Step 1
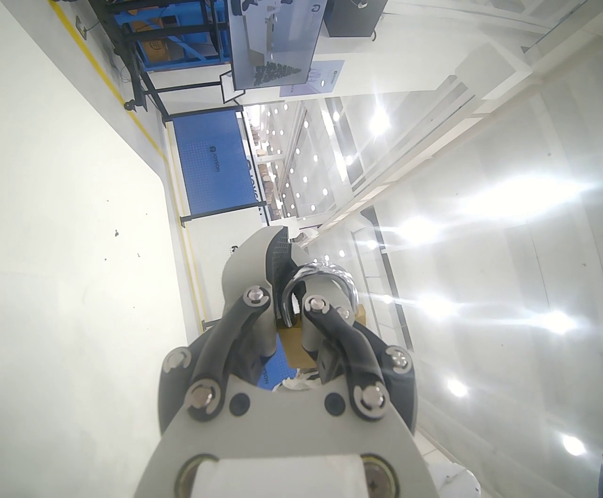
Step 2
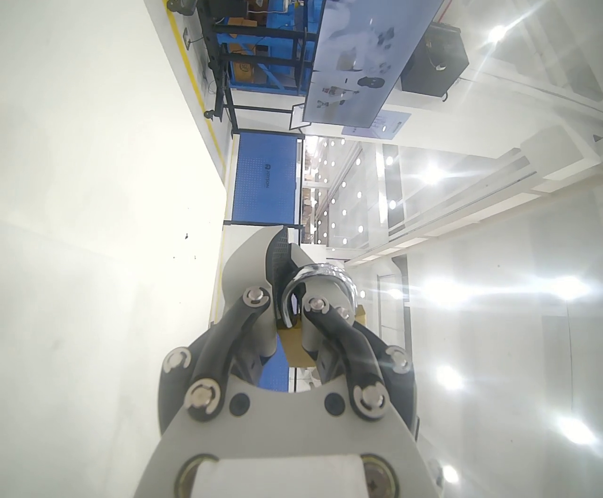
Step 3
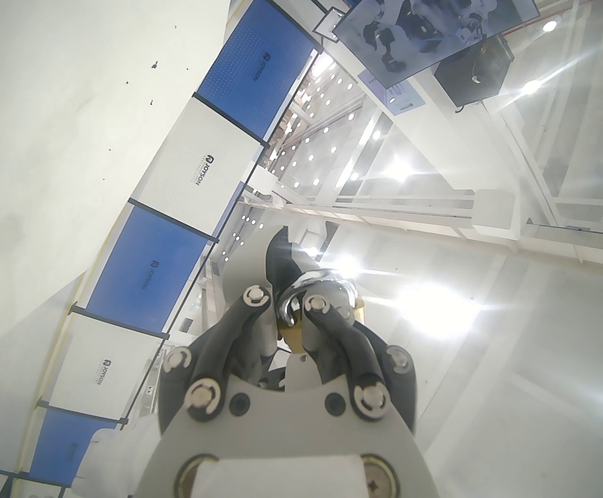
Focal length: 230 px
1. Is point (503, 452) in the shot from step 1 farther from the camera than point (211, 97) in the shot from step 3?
yes
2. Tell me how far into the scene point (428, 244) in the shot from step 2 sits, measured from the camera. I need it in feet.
18.3
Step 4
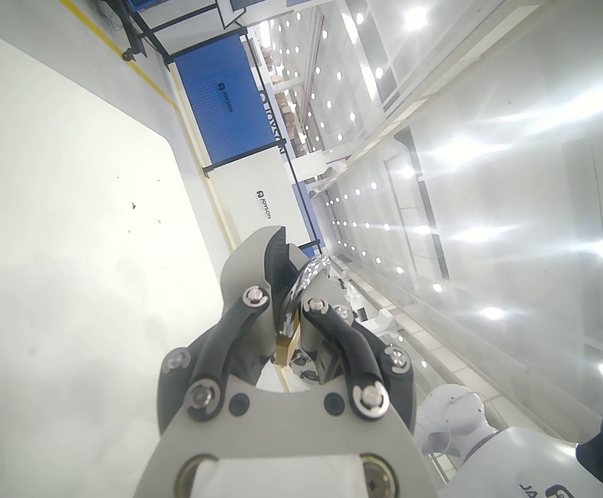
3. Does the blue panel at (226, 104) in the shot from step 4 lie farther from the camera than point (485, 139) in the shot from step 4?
no
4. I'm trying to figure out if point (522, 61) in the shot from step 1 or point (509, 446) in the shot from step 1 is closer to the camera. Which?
point (522, 61) in the shot from step 1
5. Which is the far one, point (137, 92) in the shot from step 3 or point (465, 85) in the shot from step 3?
point (465, 85) in the shot from step 3
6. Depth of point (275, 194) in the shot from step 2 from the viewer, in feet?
11.2
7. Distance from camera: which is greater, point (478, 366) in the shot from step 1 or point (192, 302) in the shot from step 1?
point (478, 366) in the shot from step 1
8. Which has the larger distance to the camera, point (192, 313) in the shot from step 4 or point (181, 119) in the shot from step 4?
point (181, 119) in the shot from step 4
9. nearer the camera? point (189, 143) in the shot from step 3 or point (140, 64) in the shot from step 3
point (140, 64) in the shot from step 3
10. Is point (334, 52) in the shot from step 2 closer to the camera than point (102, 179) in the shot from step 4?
no
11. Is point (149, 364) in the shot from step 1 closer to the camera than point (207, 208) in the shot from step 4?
yes
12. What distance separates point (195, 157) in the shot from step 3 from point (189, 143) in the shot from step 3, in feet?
0.6
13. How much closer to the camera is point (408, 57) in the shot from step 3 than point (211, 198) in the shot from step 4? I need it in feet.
4.0
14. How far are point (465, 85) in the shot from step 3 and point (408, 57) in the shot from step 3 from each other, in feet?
4.5
